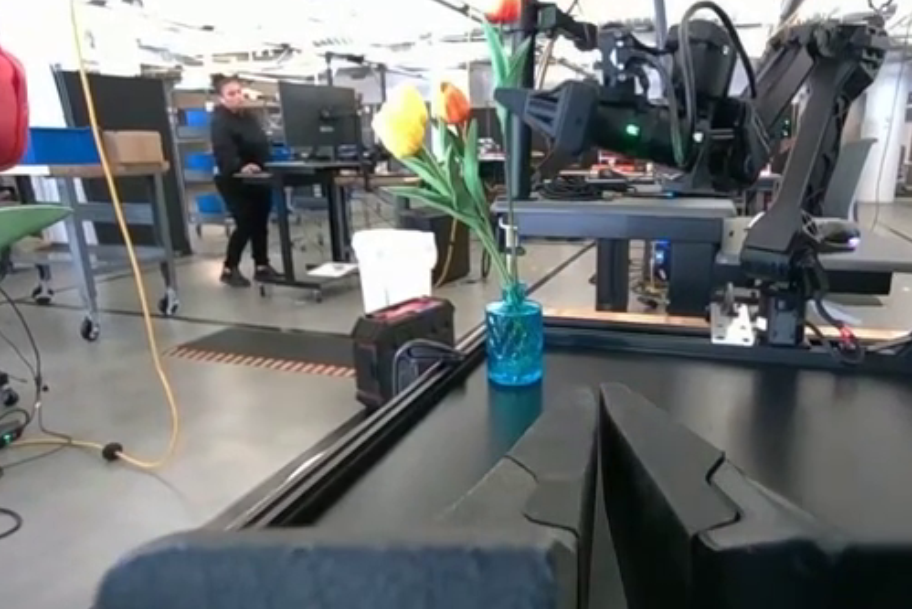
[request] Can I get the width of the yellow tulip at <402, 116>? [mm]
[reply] 43 millimeters.
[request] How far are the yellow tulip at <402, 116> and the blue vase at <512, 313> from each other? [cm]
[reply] 23.1 centimeters.
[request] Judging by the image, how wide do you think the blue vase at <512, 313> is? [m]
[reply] 0.060 meters.
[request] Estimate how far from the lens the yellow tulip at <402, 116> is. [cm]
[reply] 50.8 centimeters.
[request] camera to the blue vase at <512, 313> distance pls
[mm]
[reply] 635 millimeters.
